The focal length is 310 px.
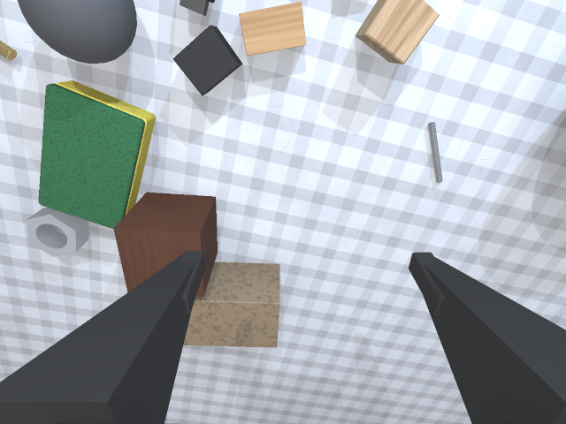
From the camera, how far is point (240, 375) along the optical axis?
381mm

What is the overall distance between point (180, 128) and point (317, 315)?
0.763 ft

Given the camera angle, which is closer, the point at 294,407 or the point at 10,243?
the point at 10,243

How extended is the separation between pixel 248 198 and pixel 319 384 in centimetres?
27.6

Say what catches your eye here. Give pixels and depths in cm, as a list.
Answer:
- block (273, 28): 18.8 cm
- box (237, 307): 25.3 cm
- cube (396, 27): 17.8 cm
- sponge (92, 153): 21.6 cm
- ball (83, 26): 15.8 cm

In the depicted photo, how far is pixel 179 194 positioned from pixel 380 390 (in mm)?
356

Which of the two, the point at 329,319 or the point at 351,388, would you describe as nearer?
the point at 329,319

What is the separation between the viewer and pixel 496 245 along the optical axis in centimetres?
28.9

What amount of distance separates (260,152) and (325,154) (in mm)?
52

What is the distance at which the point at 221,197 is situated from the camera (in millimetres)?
263

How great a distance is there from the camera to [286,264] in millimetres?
298

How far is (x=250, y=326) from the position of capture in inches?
10.38

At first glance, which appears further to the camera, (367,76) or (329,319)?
(329,319)

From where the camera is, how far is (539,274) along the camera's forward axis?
0.31 metres

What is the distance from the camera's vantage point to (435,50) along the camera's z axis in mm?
211

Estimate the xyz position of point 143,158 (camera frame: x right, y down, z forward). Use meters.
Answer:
(-0.108, -0.041, 0.237)

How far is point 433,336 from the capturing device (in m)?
0.35

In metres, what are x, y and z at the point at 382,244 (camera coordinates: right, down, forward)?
(0.094, 0.030, 0.288)
